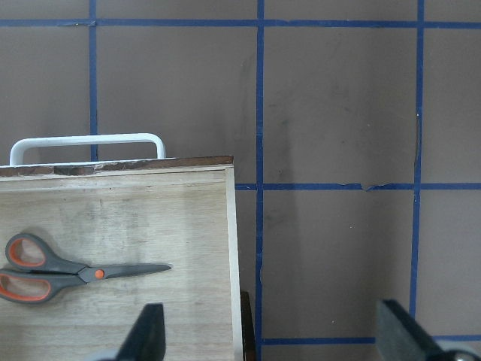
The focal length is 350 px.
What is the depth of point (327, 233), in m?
0.526
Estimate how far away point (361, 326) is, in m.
0.538
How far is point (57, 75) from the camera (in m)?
0.498
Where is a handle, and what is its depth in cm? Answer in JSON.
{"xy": [27, 251], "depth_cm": 39.8}
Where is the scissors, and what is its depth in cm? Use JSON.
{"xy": [47, 274], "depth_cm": 39.4}
